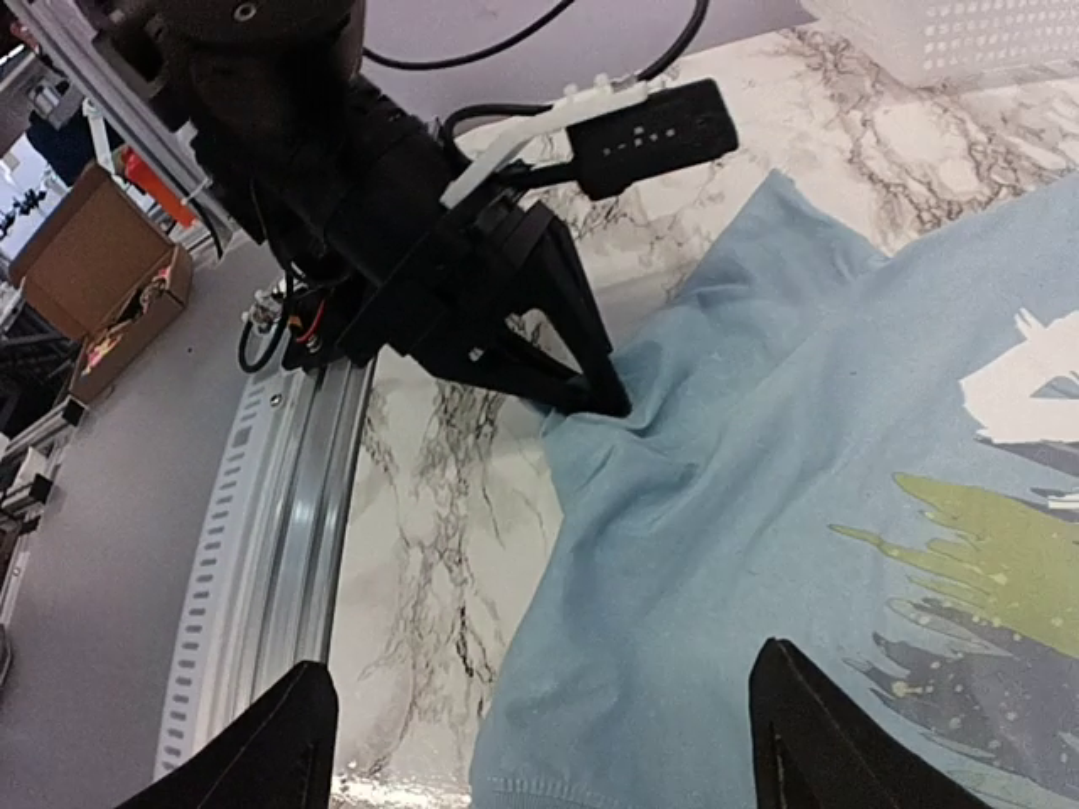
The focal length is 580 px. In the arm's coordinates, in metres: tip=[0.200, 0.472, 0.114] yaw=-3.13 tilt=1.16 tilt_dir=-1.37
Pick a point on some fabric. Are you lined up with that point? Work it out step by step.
Fabric: at (837, 472)
Spot straight below the gripper: (653, 732)
Error right in the image ≈ 0.080 m
Error up in the image ≈ 0.079 m
Image right, in the arm's axes = (cos(yaw), sin(yaw)) = (cos(-3.13), sin(-3.13)) = (-1.000, -0.012)
Image up, in the arm's axes = (-sin(yaw), cos(yaw)) = (0.012, -1.000)
Move = error right × image right + error up × image up = 0.080 × (-1.000, -0.012) + 0.079 × (0.012, -1.000) = (-0.079, -0.080) m
Goal = tip + move = (0.200, 0.472) + (-0.079, -0.080) = (0.121, 0.392) m
Distance to move = √((-0.079)² + (-0.080)²) = 0.112 m
Lined up (within 0.02 m)? 0.112 ≥ 0.02, so no
